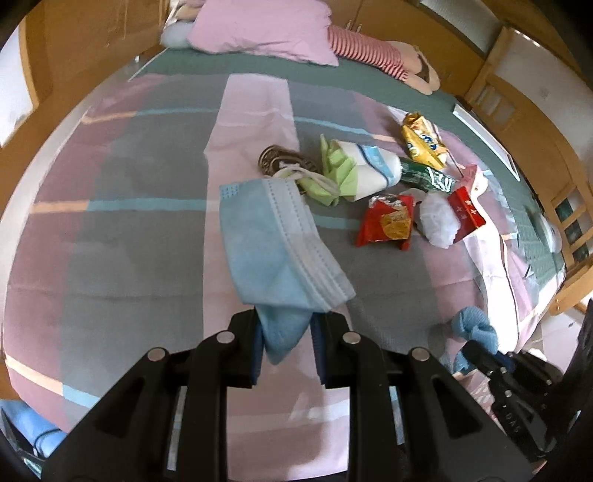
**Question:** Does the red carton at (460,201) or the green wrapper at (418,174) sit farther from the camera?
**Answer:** I'd go with the green wrapper.

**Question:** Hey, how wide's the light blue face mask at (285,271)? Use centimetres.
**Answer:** Approximately 3.8cm.

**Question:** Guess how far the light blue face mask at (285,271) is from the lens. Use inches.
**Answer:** It's roughly 3.3in from the lens.

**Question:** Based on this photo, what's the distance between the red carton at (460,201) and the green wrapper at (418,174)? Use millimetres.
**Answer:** roughly 110mm

